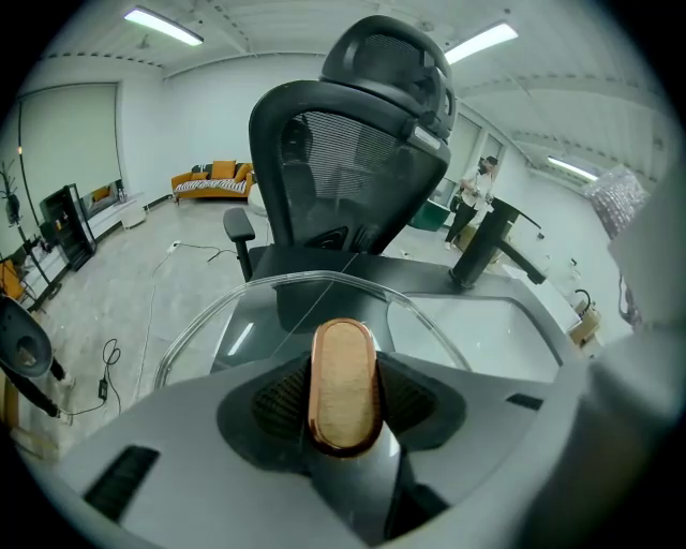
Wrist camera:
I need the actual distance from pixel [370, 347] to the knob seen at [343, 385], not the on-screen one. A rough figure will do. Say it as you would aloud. Three centimetres.
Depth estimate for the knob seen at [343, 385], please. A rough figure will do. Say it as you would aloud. Eight centimetres.
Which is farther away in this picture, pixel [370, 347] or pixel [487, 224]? Pixel [487, 224].
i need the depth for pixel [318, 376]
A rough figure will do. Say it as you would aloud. Eight centimetres.
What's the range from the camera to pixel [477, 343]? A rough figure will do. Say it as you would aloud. Twenty centimetres.
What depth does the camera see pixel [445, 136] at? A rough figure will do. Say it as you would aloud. Twenty-one centimetres.
